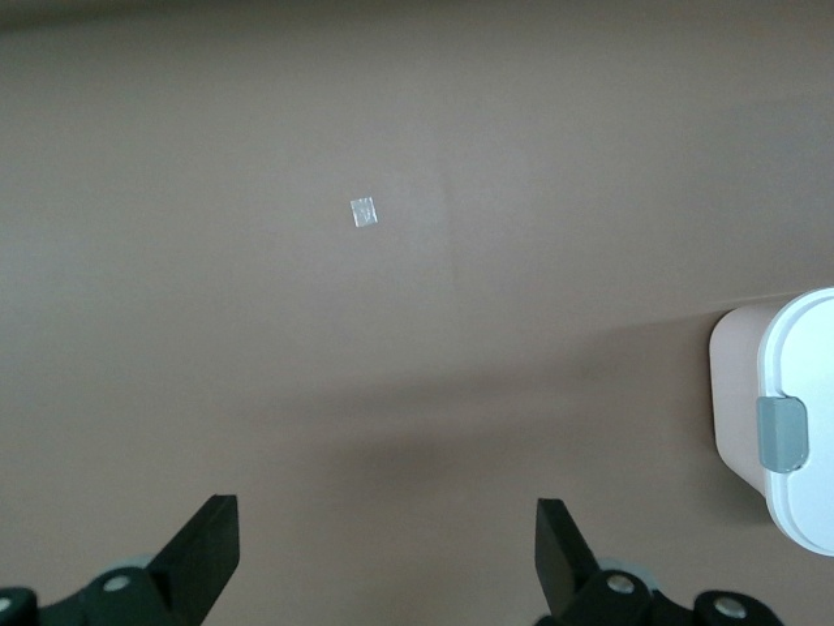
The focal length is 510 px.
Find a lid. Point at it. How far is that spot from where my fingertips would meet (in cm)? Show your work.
Where the fingertips would meet: pixel (389, 509), depth ≈ 16.4 cm
Lid: pixel (798, 342), depth ≈ 41.9 cm
Ahead = object depth - fingertip depth = 41.9 - 16.4 = 25.5 cm
Right of the fingertips ≈ 32.6 cm
Down from the fingertips ≈ -4.2 cm
Straight-line distance = √(ahead² + right² + down²) = √(25.5² + 32.6² + (-4.2)²) = 41.6 cm
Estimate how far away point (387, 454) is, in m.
0.580
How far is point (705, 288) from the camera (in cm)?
55.5
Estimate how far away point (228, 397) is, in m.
0.576
